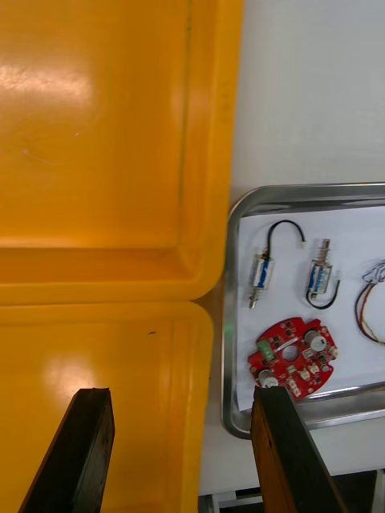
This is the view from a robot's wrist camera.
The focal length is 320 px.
more distant of the metal tray near 368,401 / the yellow bin near 115,152 ... metal tray
3D dist the yellow bin near 115,152 to the circuit board near 301,358 (cm) ... 27
the circuit board near 301,358 physical width (cm) ... 9
